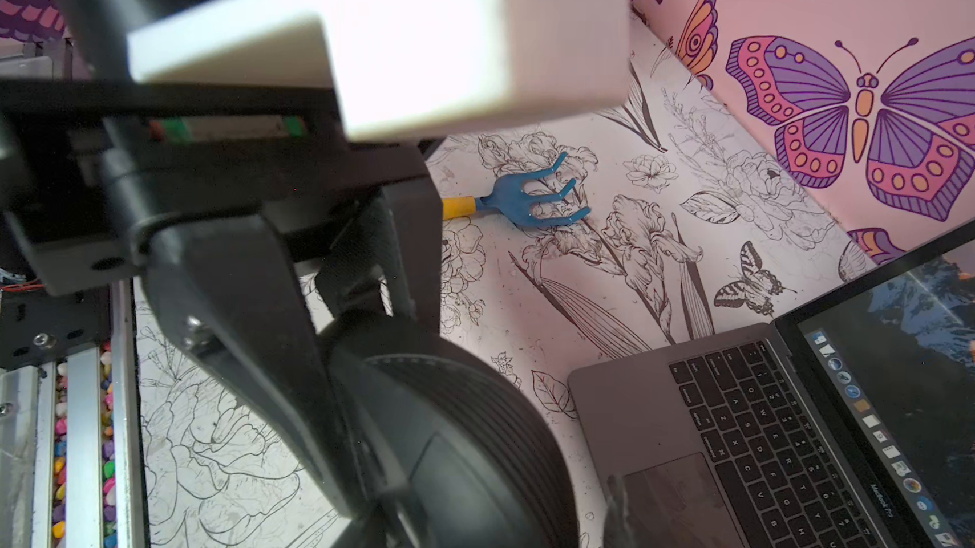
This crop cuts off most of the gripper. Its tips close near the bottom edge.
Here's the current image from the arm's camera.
My fingers vs the yellow handle: how far apart, left to right? I need it in cm. Just the number. Count right as positive. -3.8
Tell me how much farther the gripper must advance to line up with the yellow handle. I need it in cm. Just the number. 32.9
